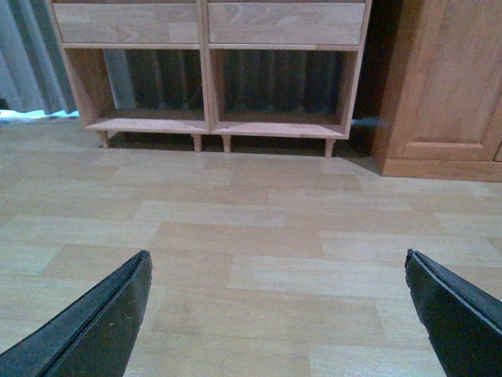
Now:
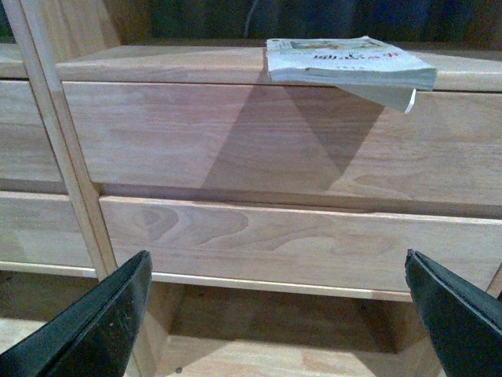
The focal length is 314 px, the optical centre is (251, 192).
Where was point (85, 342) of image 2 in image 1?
on the gripper
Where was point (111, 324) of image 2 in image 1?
on the gripper
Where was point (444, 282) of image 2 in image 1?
on the gripper
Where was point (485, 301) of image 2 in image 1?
on the gripper
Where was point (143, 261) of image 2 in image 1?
on the gripper
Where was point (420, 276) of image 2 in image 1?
on the gripper
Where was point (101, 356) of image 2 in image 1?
on the gripper
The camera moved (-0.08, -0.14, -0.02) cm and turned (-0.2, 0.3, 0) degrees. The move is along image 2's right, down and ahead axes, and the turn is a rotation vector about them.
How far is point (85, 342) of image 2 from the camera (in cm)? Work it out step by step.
Match in image 1: it moves with the camera, so can't triangulate
Depth by eye ≈ 6.7 cm
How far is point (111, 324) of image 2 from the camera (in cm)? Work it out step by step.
Match in image 1: it moves with the camera, so can't triangulate
Depth by eye ≈ 7.6 cm
